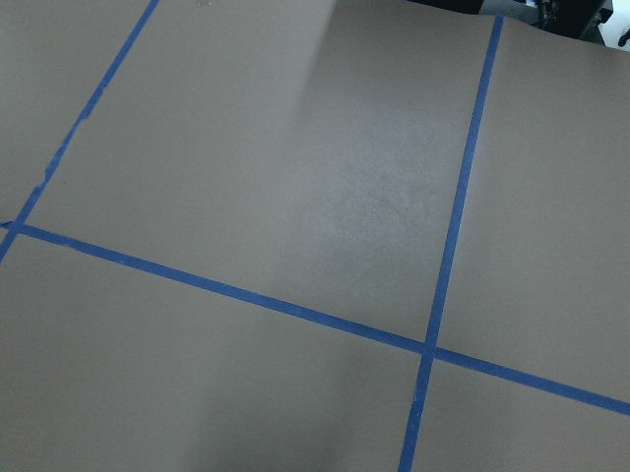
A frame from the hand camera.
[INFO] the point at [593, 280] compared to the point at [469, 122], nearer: The point at [593, 280].
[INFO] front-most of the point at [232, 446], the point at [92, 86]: The point at [232, 446].
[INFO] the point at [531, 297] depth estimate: 41.2 cm.
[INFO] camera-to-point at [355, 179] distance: 45.6 cm.
